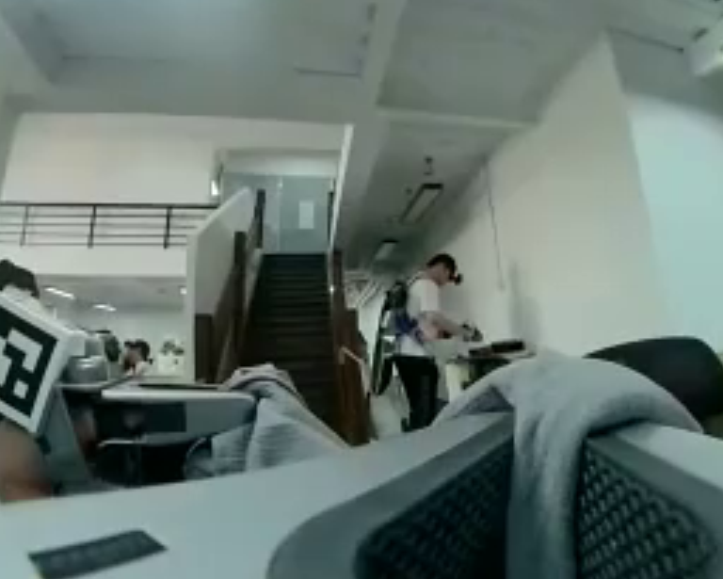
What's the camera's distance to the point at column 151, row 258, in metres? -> 8.689
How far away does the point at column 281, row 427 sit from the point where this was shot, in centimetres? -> 30.0
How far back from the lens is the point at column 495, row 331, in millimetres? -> 3982
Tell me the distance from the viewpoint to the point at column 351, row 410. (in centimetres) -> 468.7
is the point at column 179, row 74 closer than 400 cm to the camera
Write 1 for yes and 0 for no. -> 1
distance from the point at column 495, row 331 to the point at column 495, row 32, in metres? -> 2.729
